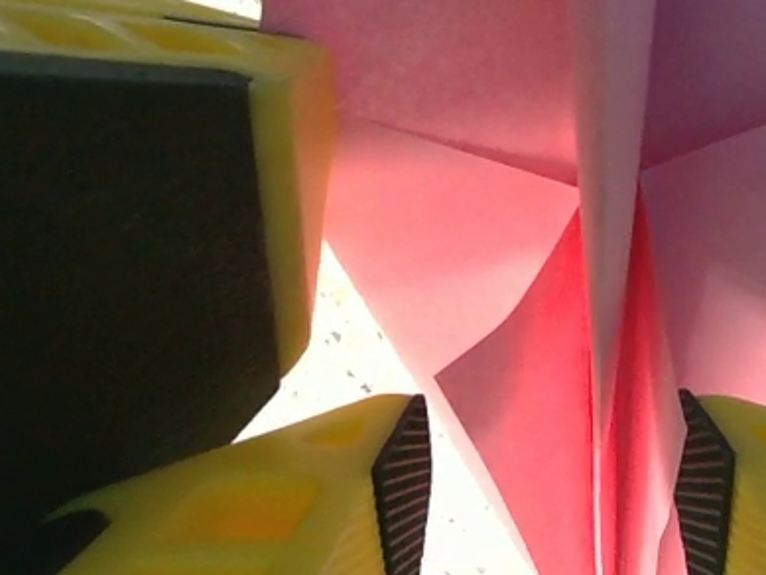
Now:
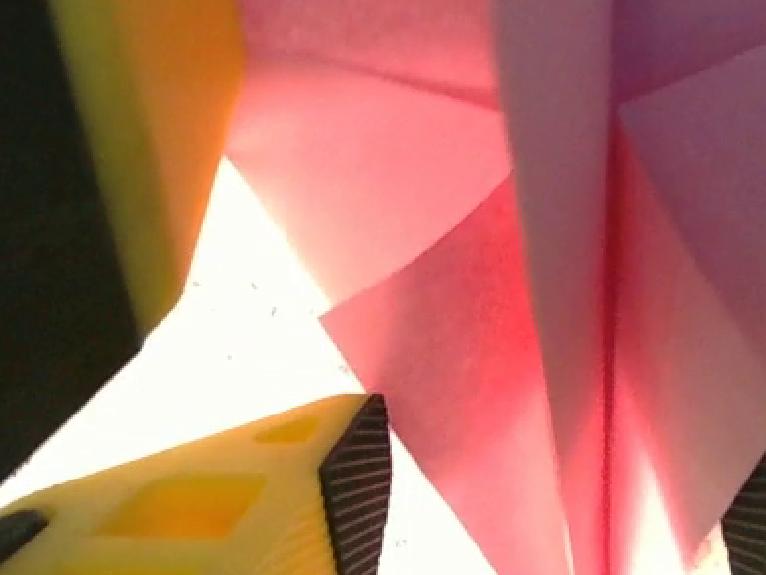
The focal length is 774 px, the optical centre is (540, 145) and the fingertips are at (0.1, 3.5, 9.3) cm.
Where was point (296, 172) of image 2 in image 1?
[368, 223]
